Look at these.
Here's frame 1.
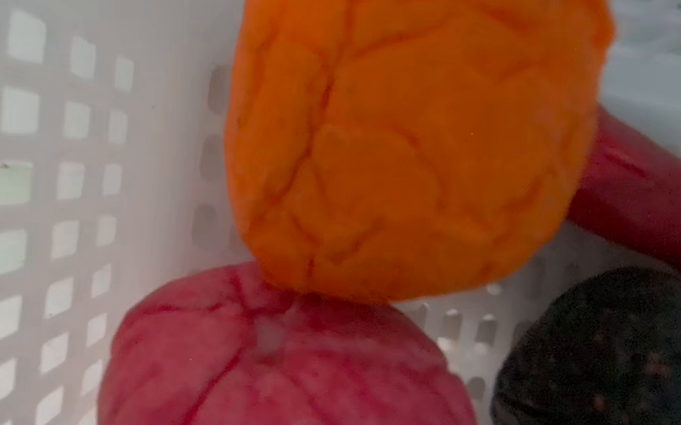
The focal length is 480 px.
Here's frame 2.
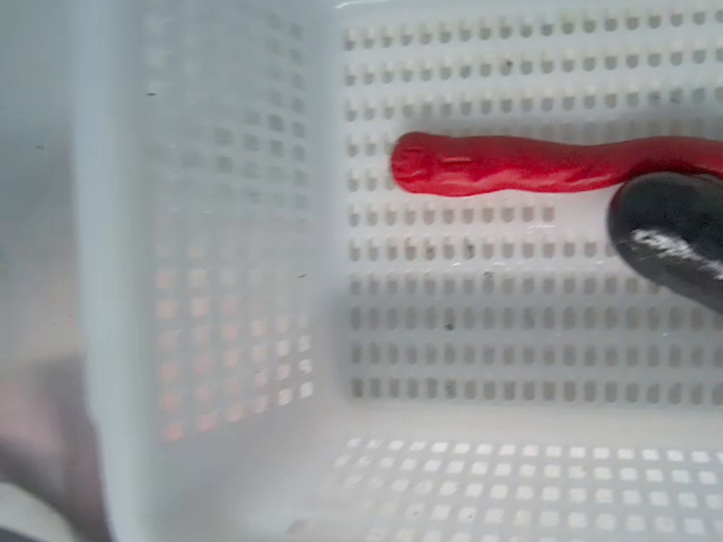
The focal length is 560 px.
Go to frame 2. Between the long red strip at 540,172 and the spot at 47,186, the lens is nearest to the long red strip at 540,172.
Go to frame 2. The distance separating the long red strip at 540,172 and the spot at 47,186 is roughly 10.9 in.
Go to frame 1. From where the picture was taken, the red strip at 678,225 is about 4.6 in away.
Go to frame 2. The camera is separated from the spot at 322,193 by 11.5 in.
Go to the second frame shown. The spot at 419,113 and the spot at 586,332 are 5.0 in apart.
